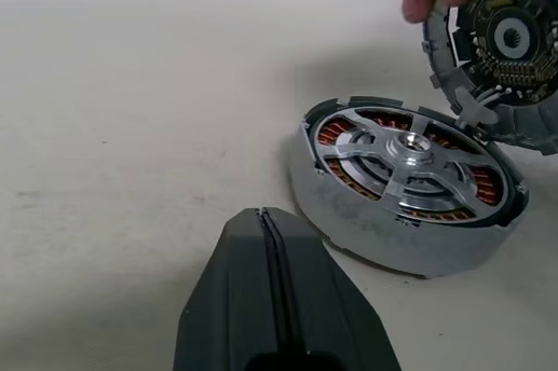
Query: How wide should I open the fingers to get around the round silver-grey assembly near [409, 194]?
Result: Around 89 mm, I'd say.
Query: What is the true 3D distance from the round silver-grey assembly near [409, 194] to the lid near [498, 50]?
Result: ~71 mm
Query: What's the distance from my viewpoint to the round silver-grey assembly near [409, 194]?
Result: Close to 161 mm.
